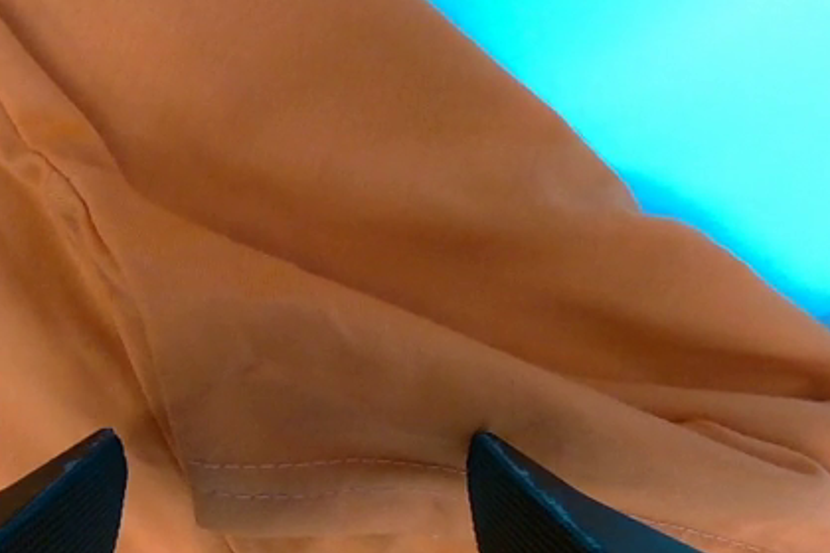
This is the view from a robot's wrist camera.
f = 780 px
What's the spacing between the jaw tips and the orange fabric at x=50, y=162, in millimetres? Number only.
68
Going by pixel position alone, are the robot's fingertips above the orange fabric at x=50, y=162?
no
